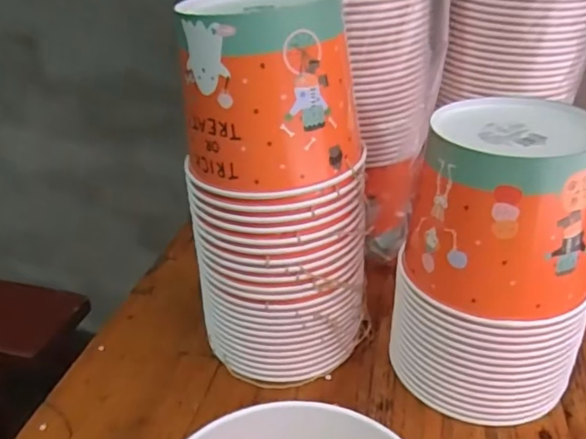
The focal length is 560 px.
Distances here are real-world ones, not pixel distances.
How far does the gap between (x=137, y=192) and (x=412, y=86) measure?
64.5 centimetres

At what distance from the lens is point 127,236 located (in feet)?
3.62

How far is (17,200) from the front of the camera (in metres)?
1.12

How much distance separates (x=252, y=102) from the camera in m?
0.42

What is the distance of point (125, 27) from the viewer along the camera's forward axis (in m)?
0.96

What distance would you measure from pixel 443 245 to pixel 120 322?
0.38 meters

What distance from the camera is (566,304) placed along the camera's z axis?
1.432 ft

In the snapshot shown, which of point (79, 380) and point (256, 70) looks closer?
point (256, 70)

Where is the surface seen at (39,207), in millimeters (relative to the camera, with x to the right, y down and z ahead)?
(-512, -23, 1124)

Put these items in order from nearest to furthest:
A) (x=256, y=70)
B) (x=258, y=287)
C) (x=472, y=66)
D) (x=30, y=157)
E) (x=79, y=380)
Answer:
(x=256, y=70), (x=258, y=287), (x=79, y=380), (x=472, y=66), (x=30, y=157)

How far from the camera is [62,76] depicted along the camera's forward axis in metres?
1.01

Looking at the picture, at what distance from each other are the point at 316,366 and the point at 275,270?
0.12 metres

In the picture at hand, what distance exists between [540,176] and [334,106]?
0.522ft

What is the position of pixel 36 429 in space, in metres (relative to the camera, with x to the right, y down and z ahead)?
(-0.232, 0.190, 0.498)

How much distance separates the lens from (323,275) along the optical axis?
488mm

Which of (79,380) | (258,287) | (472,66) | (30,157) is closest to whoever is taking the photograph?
(258,287)

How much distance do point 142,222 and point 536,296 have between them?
32.27 inches

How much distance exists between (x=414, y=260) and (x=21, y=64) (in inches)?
32.96

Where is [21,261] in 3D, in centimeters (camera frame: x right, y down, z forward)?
(-56.0, 8.7, 114.6)

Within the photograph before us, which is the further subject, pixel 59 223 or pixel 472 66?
pixel 59 223

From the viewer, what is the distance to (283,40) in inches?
15.83

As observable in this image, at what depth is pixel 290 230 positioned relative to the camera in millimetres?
457
